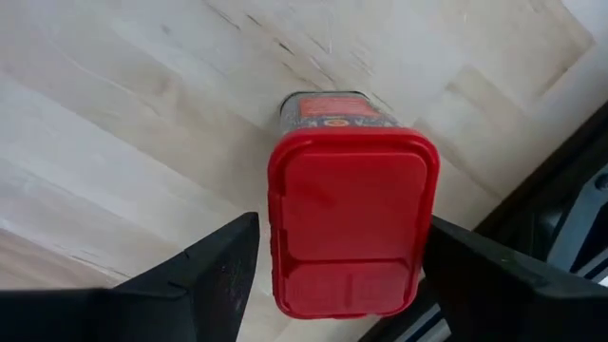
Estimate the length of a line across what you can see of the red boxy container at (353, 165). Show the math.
Actual span ≈ 4.5 cm
Opposite edges: (269, 205), (431, 205)
Span in the image = 431 - 269 = 162 px
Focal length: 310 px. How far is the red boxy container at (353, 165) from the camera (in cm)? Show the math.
Depth = focal length × actual span / span in the image = 310 × 4.5 / 162 = 8.6 cm
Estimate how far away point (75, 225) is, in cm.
17.7
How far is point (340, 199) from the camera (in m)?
0.083
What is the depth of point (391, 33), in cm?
14.6
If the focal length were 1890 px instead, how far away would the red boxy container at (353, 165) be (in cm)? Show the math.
Depth = focal length × actual span / span in the image = 1890 × 4.5 / 162 = 52.5 cm
